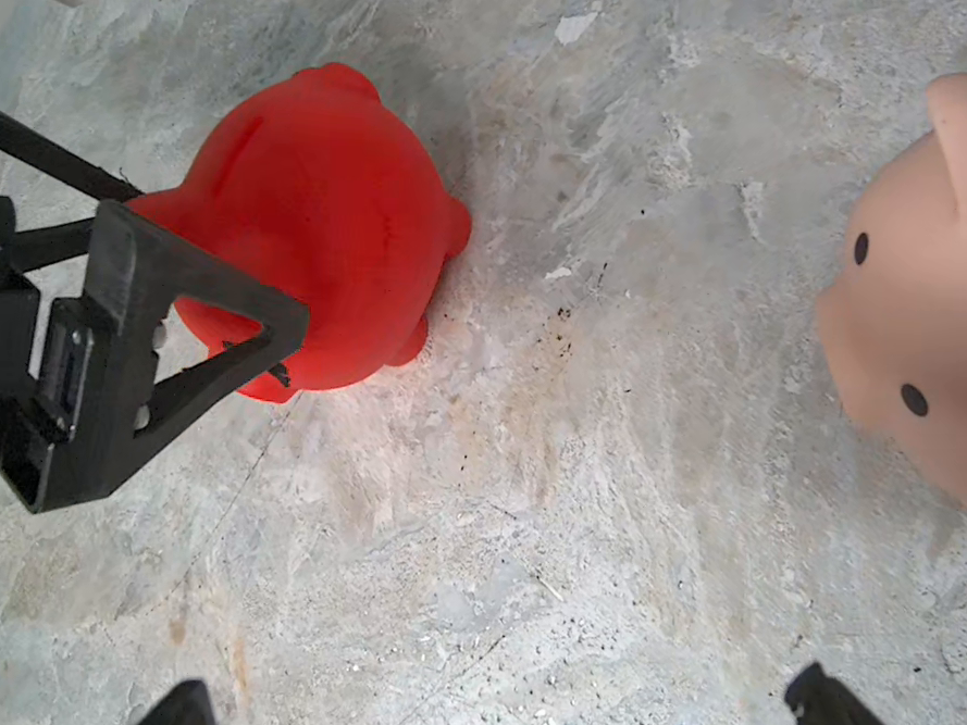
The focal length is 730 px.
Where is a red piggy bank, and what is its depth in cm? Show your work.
Pixel: (312, 195)
Endpoints: (238, 106), (392, 364)
Apparent span = √((392 - 238)² + (364 - 106)²) = 300 px
Actual span ≈ 11.1 cm
Distance from the camera = focal length · actual span / apparent span = 730 · 11.1 / 300 = 27.0 cm
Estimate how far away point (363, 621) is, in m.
0.303
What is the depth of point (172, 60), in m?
0.470
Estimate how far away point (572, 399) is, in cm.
29.2
